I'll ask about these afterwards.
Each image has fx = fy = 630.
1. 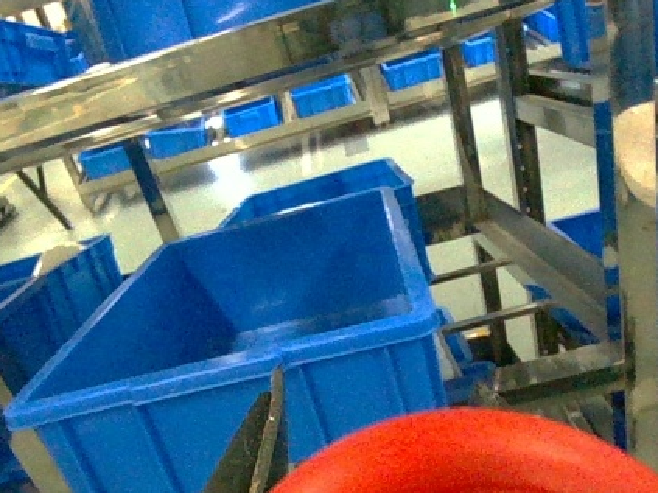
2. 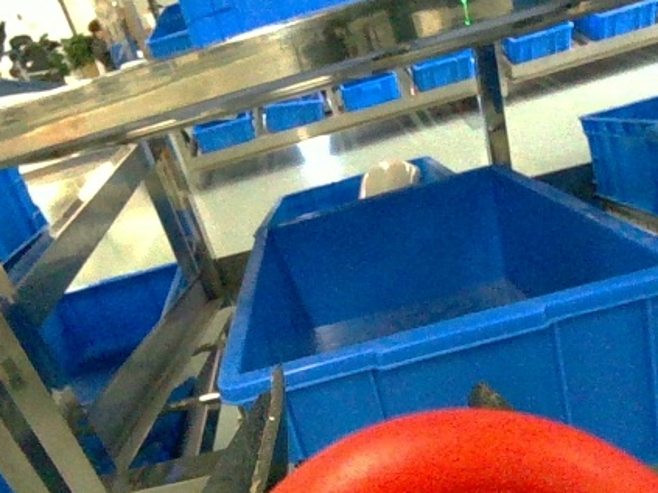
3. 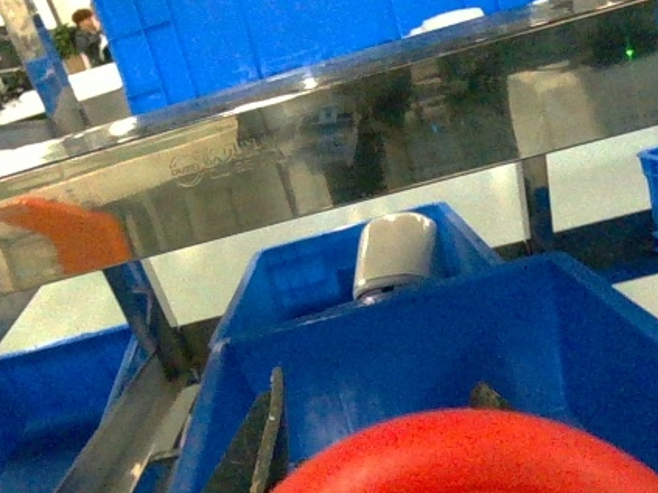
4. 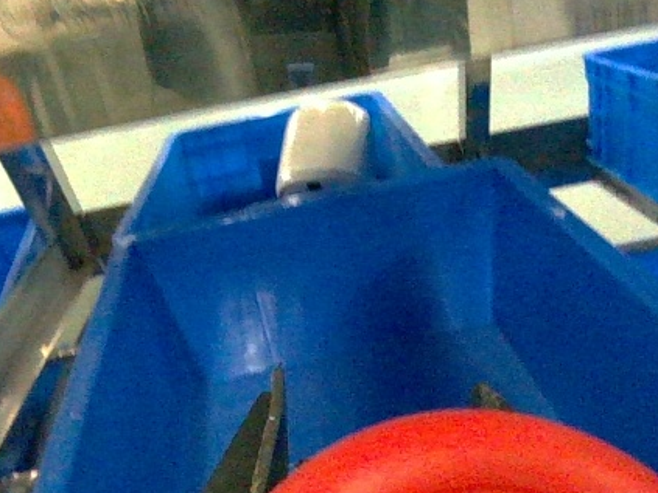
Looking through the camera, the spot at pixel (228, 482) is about 3.1 inches away.
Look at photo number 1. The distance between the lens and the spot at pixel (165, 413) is 18.9 inches.
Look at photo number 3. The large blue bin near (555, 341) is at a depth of 24.2 inches.
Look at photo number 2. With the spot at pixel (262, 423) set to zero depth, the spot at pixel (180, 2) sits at 29.9 inches.
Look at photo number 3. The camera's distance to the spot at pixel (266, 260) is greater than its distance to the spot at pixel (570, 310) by 18.0 inches.
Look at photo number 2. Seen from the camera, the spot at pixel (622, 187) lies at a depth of 45.4 inches.
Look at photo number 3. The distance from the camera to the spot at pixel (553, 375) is 24.6 inches.
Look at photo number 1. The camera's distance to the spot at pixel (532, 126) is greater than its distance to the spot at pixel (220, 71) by 27.9 inches.
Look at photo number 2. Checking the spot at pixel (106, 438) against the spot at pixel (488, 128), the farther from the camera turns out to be the spot at pixel (488, 128).
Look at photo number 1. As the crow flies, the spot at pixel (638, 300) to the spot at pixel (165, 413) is 18.0 inches.
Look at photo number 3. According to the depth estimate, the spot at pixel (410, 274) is 34.0 inches from the camera.
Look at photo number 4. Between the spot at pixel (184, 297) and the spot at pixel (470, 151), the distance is 22.1 inches.
